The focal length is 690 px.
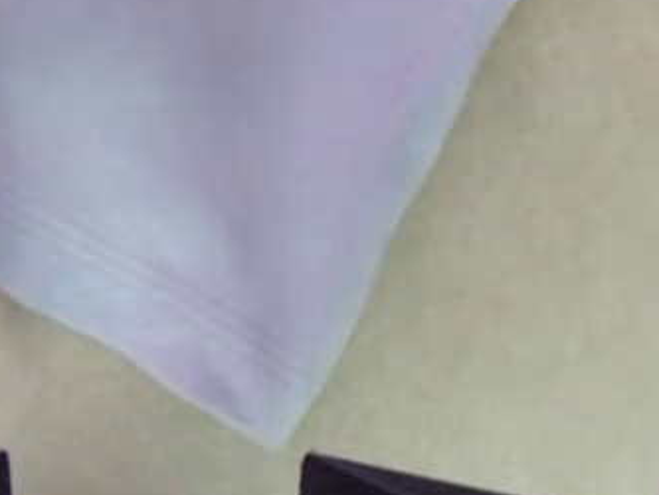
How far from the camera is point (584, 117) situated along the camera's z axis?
0.162 meters

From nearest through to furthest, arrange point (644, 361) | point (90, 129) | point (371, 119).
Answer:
point (90, 129) → point (371, 119) → point (644, 361)

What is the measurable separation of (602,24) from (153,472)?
153 mm

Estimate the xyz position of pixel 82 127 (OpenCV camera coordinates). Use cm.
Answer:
(-4.5, -2.3, 12.0)

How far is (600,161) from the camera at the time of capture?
6.56 inches

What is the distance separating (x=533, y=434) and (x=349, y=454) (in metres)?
0.056

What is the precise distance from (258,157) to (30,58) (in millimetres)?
48

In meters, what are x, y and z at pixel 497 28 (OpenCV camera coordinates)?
(0.040, -0.049, 0.148)

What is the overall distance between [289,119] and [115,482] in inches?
3.36

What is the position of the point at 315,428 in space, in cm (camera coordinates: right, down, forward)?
(-0.2, 4.1, 15.2)

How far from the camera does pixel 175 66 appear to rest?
0.405 feet

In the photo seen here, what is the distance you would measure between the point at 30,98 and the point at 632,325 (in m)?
0.166

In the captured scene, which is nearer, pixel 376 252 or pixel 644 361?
pixel 376 252

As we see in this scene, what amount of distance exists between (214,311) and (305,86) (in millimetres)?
49

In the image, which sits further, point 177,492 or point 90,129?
point 177,492

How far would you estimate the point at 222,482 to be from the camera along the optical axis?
0.147 metres

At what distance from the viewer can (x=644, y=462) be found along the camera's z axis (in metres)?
0.203

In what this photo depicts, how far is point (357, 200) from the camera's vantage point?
14.3cm

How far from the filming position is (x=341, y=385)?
152 millimetres

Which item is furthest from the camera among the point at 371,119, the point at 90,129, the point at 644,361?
the point at 644,361

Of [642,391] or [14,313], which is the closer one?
[14,313]

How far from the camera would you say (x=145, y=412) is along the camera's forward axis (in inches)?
5.37

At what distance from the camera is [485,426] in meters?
0.171
